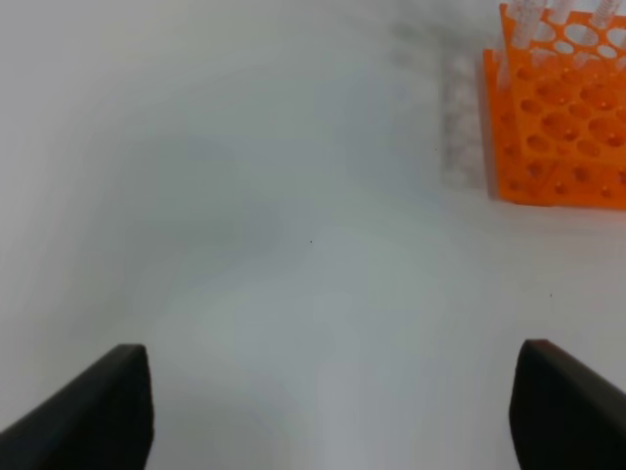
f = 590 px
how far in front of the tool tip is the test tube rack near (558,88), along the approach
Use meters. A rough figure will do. 0.39
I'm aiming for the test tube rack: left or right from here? right
